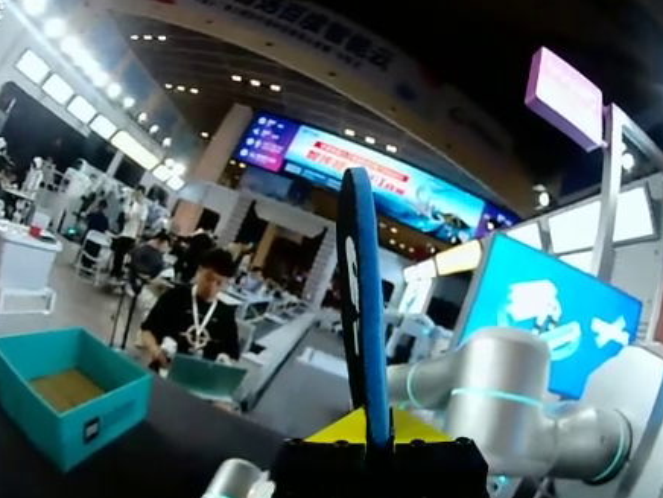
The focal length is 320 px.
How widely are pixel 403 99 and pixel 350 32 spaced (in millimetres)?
1602

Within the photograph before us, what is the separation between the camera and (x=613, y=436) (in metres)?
0.257

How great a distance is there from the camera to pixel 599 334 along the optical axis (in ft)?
3.969

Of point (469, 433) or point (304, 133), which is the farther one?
point (304, 133)

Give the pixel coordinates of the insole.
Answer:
[365,294]

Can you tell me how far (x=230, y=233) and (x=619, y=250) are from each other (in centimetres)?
672.6

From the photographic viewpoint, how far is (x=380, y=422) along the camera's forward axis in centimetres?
8.7

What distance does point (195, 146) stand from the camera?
7.073m

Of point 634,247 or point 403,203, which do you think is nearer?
point 634,247

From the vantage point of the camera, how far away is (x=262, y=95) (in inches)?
253.37

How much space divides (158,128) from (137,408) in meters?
7.605

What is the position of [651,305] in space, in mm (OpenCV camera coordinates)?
(2471, 361, 1545)

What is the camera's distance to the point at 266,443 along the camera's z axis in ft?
2.814

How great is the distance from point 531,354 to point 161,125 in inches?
324.09

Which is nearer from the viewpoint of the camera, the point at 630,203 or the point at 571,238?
the point at 630,203

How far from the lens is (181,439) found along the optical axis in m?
0.685

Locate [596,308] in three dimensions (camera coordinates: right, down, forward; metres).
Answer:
(1.374, 0.278, 1.240)

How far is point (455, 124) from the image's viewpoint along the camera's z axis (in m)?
4.941
